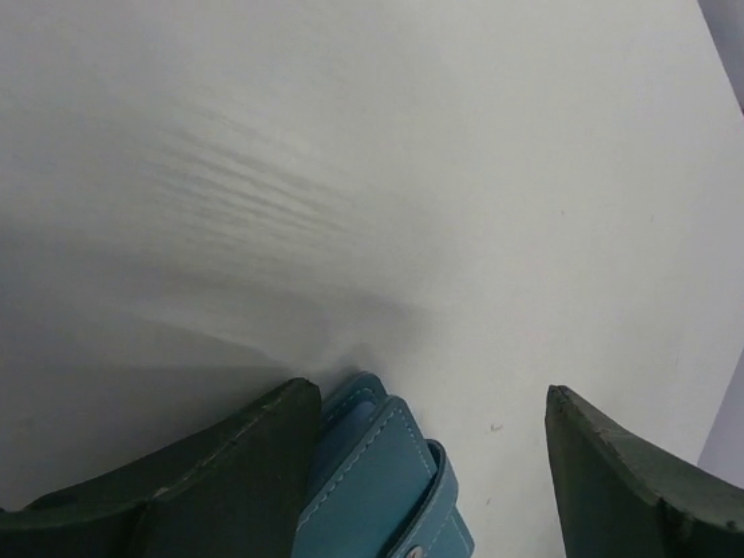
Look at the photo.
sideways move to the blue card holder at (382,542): 1.4 cm left
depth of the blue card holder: 16.7 cm
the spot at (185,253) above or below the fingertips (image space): above
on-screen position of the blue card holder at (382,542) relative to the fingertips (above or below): below
